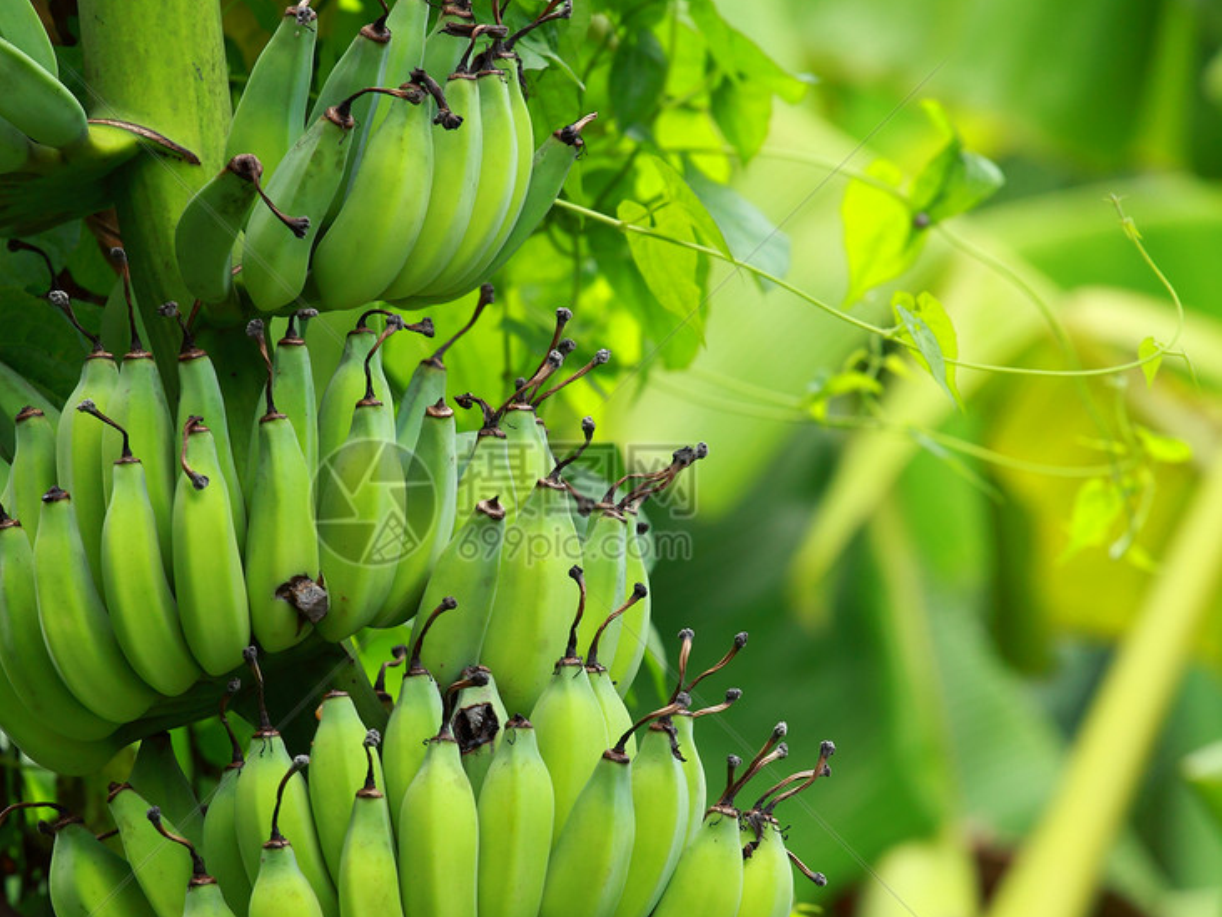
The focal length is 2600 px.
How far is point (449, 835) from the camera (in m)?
1.094
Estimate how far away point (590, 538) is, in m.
1.210
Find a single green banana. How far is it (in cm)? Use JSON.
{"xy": [376, 906], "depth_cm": 109.1}
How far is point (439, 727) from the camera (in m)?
1.132
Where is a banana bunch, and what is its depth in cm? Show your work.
Position in the image: (439, 877)
Edge pixels: (59, 911), (782, 846)
Span in the image = √((782 - 59)² + (911 - 846)²) = 726 px
True span ≈ 31.5 cm
Distance = focal length · true span / span in the image = 2600 · 31.5 / 726 = 112.8 cm
